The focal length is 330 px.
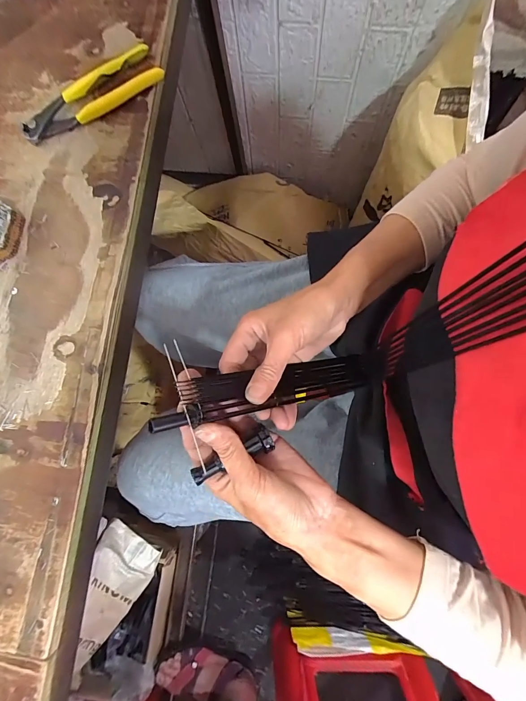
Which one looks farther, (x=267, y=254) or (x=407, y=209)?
(x=267, y=254)

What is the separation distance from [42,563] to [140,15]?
0.588 m

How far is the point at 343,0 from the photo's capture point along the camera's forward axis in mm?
506

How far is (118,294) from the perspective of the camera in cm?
34.3

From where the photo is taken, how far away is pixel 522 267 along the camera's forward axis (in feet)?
0.542

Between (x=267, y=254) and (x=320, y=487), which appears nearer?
(x=320, y=487)

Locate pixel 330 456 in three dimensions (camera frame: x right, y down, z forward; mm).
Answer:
(84, 130, 401)

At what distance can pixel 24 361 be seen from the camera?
1.093 ft

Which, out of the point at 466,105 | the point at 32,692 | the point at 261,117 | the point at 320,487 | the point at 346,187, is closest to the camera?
the point at 320,487

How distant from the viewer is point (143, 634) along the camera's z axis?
76.3 centimetres

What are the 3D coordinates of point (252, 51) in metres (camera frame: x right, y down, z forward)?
(-0.018, -0.548, 0.597)

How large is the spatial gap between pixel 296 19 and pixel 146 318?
56.0 cm

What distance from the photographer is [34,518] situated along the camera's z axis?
0.307 meters

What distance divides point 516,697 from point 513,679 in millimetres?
21

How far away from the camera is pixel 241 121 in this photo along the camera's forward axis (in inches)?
29.82

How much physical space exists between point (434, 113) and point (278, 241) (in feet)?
1.529

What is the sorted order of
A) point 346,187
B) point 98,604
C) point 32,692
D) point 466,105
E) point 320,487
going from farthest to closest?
point 346,187
point 98,604
point 466,105
point 32,692
point 320,487

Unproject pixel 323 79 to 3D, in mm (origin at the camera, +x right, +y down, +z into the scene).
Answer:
(118, -529, 635)

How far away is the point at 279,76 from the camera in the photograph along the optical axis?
643mm

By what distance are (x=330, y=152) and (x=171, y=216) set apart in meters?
0.430

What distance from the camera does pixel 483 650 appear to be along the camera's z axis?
0.246 m

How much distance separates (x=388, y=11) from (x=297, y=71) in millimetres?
172

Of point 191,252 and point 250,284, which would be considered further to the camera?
point 191,252
